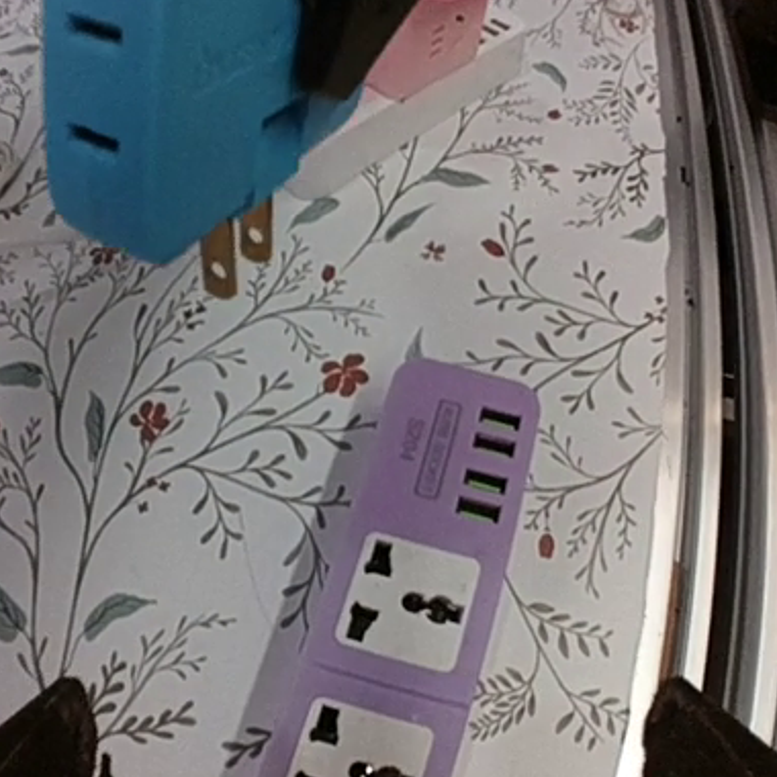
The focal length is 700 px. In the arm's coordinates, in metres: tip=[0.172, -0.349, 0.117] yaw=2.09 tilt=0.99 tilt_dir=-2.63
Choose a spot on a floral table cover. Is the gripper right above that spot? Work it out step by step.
Floral table cover: at (113, 501)
Spot straight below the gripper: (362, 741)
Offset right in the image ≈ -0.088 m
Offset up in the image ≈ 0.077 m
Image right, in the arm's axes = (cos(yaw), sin(yaw)) = (cos(2.09), sin(2.09)) = (-0.496, 0.868)
Image up, in the arm's axes = (-sin(yaw), cos(yaw)) = (-0.868, -0.496)
Move = offset right × image right + offset up × image up = -0.088 × (-0.496, 0.868) + 0.077 × (-0.868, -0.496) = (-0.023, -0.115) m
Target = tip + move = (0.172, -0.349) + (-0.023, -0.115) = (0.149, -0.464) m
Distance to move = √((-0.023)² + (-0.115)²) = 0.117 m
Lined up (within 0.02 m)? 0.117 ≥ 0.02, so no
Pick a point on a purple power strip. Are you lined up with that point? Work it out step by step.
Purple power strip: at (362, 751)
Spot straight below the gripper: (362, 741)
Offset right in the image ≈ 0.000 m
Offset up in the image ≈ -0.004 m
Image right, in the arm's axes = (cos(yaw), sin(yaw)) = (cos(2.09), sin(2.09)) = (-0.496, 0.868)
Image up, in the arm's axes = (-sin(yaw), cos(yaw)) = (-0.868, -0.496)
Move = offset right × image right + offset up × image up = 0.000 × (-0.496, 0.868) + (-0.004) × (-0.868, -0.496) = (0.003, 0.002) m
Target = tip + move = (0.172, -0.349) + (0.003, 0.002) = (0.175, -0.347) m
Distance to move = √(0.003² + 0.002²) = 0.004 m
Lined up (within 0.02 m)? 0.004 < 0.02, so yes
